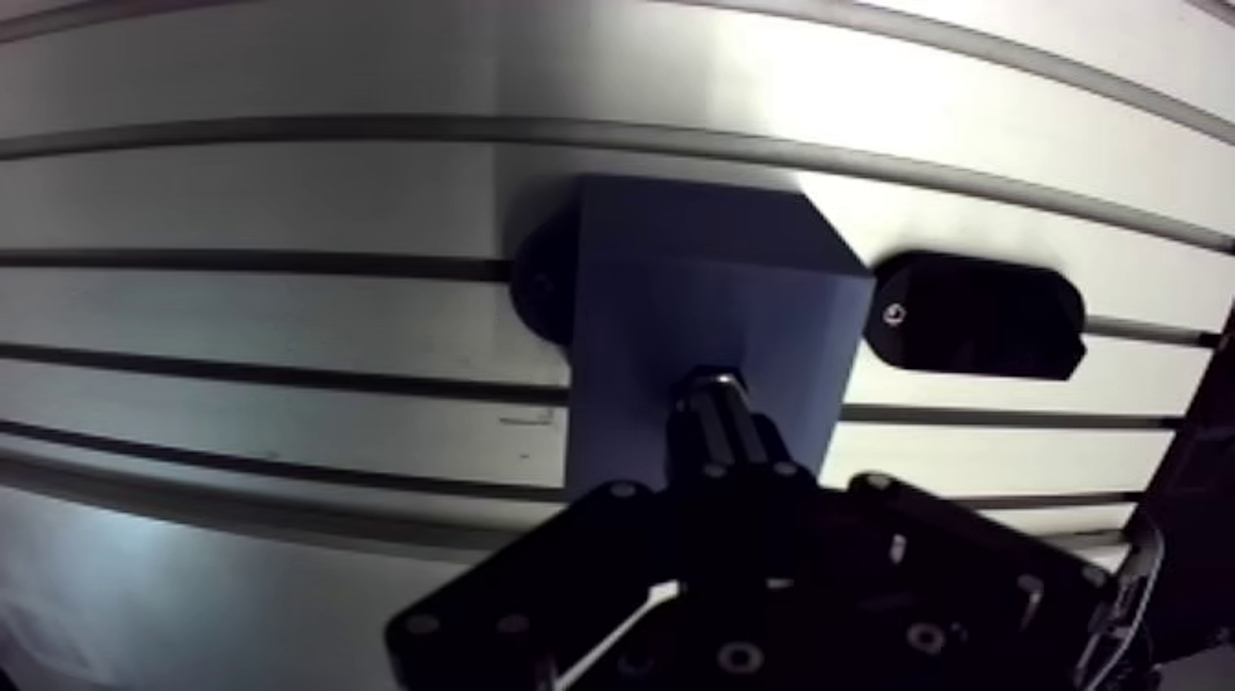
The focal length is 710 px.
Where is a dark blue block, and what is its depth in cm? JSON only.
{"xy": [726, 283], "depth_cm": 16.7}
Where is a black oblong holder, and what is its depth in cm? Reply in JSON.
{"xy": [971, 315], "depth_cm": 21.5}
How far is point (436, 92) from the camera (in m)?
0.210
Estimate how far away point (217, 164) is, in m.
0.220
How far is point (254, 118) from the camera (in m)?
0.219
